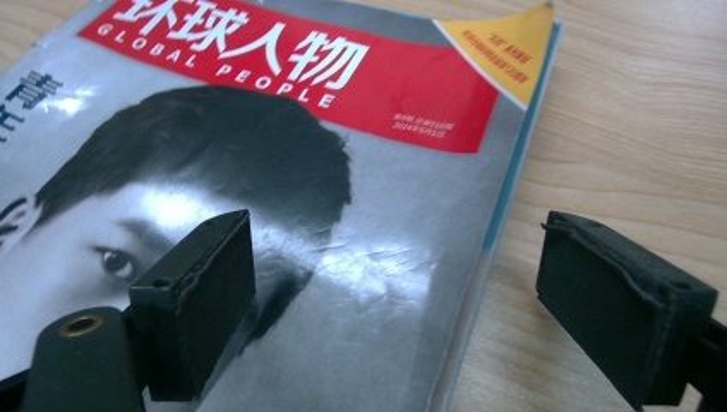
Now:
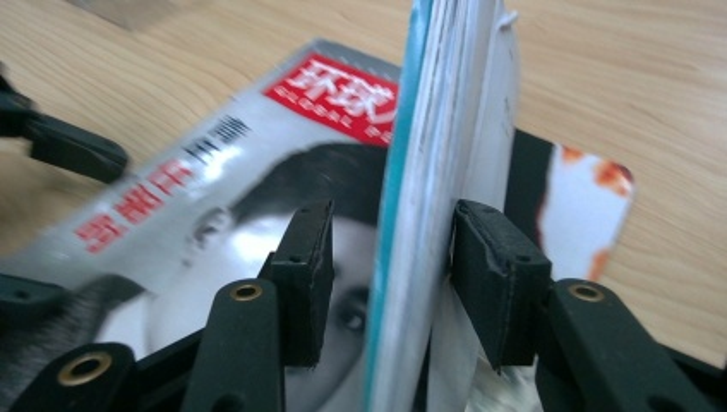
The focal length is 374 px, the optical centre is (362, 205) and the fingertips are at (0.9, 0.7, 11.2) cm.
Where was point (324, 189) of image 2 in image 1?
[161, 150]
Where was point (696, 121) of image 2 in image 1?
out of view
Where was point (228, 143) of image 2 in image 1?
[33, 108]
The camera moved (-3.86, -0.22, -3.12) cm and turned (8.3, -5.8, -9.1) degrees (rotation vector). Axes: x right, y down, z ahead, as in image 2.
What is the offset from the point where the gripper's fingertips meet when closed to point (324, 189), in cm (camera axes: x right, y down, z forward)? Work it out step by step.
In image 1: (161, 150)
Lens distortion: small
With the camera's turn undone = (161, 150) rotated by (-8.3, 5.8, 9.1) degrees = (216, 179)
Shift in x = 216 - 324 = -108 px
Pixels from centre = 216 - 362 = -146 px
Depth = (focal length * move right - pixels from centre * move ahead) / shift = (374 * (-3.86) - (-146) * (-3.12)) / (-108) = (-1443.64 - 455.52) / (-108) = -1899.16 / (-108) = 17.6 cm
Right of the camera = (x - centre x) * depth / focal length = (324 - 362) * 17.6 / 374 = -1.8 cm
Down from the camera = (y - centre y) * depth / focal length = (189 - 205) * 17.6 / 374 = -0.8 cm
Offset = (right, down, depth) - fingertips = (-1.8, -0.8, 17.6) - (0.9, 0.7, 11.2) = (-2.7, -1.5, 6.4) cm
Would closing now pinch that exact spot? no
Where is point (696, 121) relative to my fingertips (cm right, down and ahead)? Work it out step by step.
In image 1: out of view, so can't triangulate
Depth ≈ 19.9 cm
Right of the camera ≈ 18.0 cm
Down from the camera ≈ -4.5 cm
Offset = (right, down, depth) - fingertips = (18.0, -4.5, 19.9) - (0.9, 0.7, 11.2) = (17.1, -5.2, 8.7) cm
Would closing now pinch that exact spot? no
